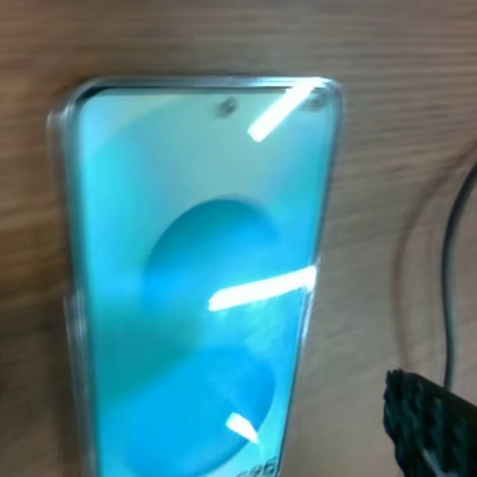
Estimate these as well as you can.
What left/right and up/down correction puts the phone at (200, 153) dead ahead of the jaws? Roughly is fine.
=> Right by 0.00 m; up by 0.05 m.
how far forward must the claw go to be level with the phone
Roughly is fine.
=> 0.03 m.
